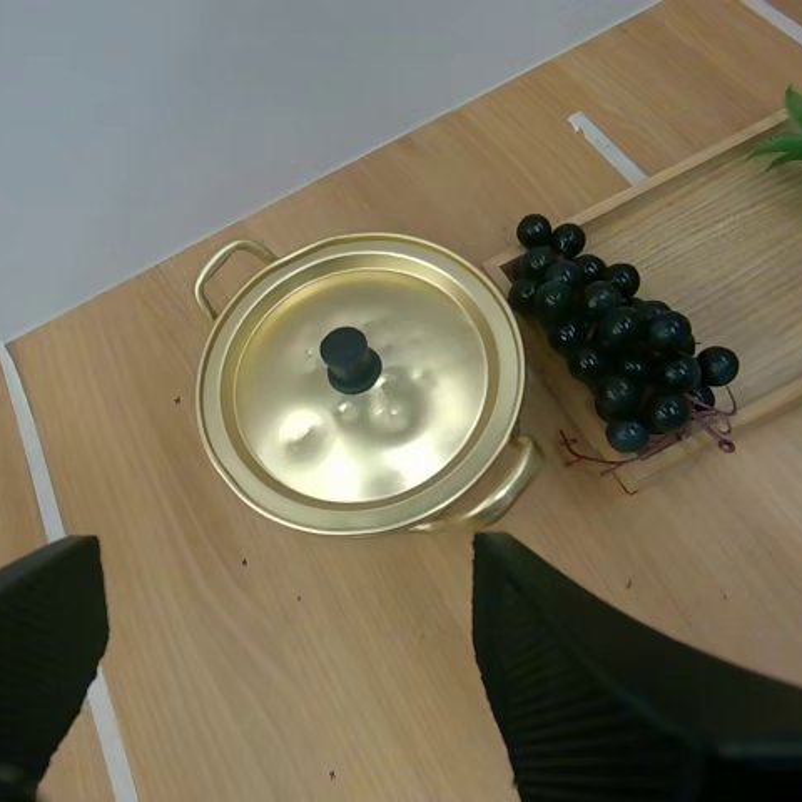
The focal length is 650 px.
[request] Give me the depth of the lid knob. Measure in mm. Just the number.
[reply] 306
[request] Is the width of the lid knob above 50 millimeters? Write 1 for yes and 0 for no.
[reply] 0
